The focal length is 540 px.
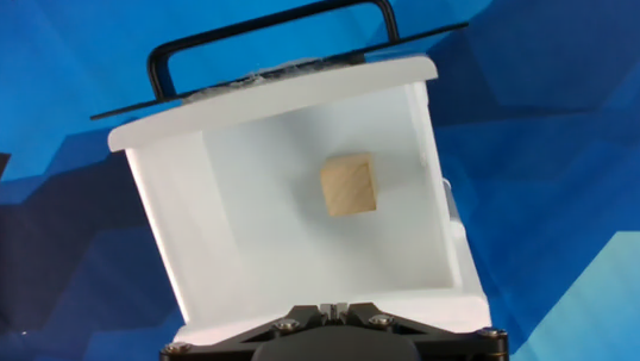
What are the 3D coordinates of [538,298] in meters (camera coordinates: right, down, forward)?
(0.195, 0.105, 0.477)

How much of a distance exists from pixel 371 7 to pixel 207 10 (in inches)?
5.21

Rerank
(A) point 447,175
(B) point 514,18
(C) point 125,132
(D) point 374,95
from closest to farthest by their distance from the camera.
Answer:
1. (C) point 125,132
2. (D) point 374,95
3. (B) point 514,18
4. (A) point 447,175

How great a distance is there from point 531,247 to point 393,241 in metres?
0.168

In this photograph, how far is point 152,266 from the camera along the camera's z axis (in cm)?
51.7

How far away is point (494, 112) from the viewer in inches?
16.97

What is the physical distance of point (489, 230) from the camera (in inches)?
18.23

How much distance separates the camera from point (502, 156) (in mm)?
441

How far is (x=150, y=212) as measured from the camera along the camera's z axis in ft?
0.936

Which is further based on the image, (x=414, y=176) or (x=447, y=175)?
(x=447, y=175)

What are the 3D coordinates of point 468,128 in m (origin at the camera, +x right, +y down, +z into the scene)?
(0.122, -0.043, 0.438)

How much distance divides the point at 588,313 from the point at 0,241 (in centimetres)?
55.3

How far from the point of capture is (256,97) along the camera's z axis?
26.3cm

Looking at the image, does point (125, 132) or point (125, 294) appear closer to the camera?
point (125, 132)

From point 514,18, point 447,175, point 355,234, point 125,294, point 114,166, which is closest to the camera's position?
point 355,234

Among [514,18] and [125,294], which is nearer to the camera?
[514,18]

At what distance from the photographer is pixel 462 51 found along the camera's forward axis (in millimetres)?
420

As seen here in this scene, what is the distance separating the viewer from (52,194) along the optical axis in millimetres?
507

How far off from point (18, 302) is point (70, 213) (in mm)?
120

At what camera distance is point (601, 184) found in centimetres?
43.7

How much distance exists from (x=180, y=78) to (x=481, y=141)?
0.843ft

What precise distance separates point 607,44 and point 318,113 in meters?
0.238

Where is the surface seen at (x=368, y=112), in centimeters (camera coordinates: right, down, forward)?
(3.0, -4.3, 33.8)
